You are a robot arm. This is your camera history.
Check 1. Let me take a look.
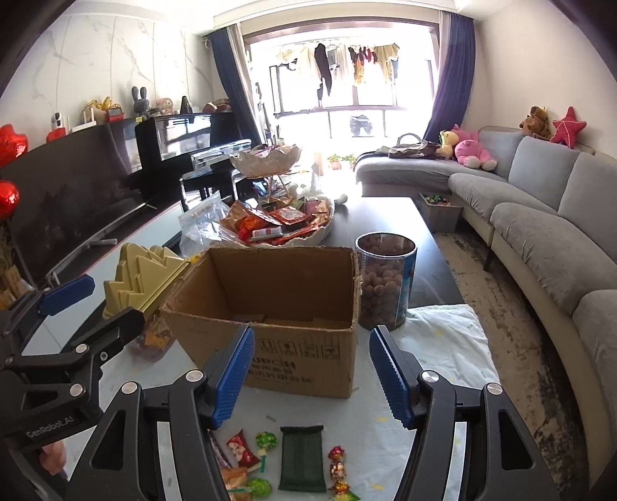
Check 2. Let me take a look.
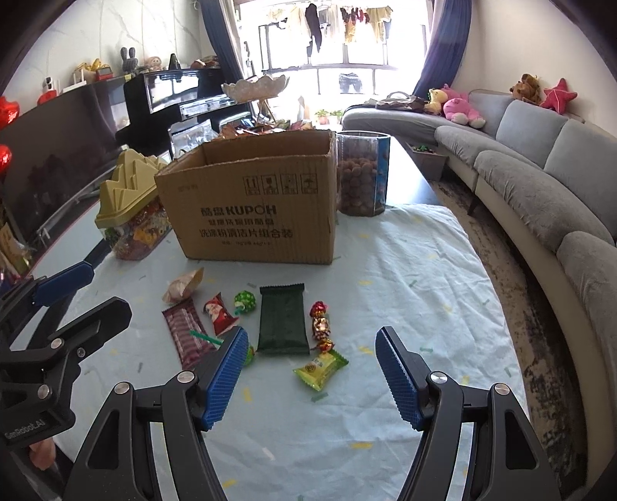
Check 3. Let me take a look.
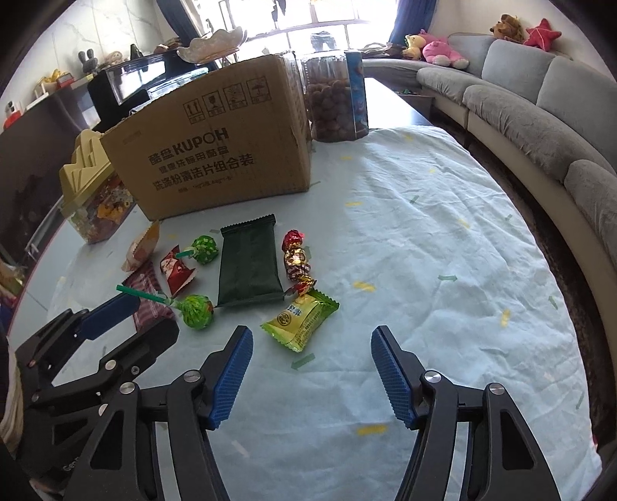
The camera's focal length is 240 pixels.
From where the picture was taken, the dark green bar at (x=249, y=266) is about 0.18 meters away.
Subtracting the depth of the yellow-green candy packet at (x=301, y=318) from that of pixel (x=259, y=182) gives 0.09 meters.
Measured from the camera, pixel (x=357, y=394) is 0.12 meters away.
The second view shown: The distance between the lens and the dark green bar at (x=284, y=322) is 0.24 meters.
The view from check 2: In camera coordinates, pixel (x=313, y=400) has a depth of 0.19 meters.
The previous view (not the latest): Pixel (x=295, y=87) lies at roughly 3.24 meters from the camera.
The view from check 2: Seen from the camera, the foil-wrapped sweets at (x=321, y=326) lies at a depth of 0.22 meters.
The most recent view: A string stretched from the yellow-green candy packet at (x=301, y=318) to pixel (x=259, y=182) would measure 0.16 meters.
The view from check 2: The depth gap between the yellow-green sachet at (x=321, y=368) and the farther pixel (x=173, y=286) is 0.07 meters.
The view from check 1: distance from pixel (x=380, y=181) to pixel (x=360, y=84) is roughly 2.03 meters
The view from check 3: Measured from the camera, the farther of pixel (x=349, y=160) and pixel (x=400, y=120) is pixel (x=400, y=120).
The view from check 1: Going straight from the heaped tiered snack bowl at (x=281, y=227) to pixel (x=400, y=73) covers 3.50 meters.
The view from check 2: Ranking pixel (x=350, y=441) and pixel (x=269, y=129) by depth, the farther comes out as pixel (x=269, y=129).
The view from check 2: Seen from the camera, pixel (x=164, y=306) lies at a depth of 0.28 meters.
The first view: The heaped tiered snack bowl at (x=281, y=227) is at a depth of 0.52 meters.
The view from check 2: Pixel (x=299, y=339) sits 0.23 meters from the camera.
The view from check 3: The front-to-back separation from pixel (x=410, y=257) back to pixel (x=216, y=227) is 0.07 meters.
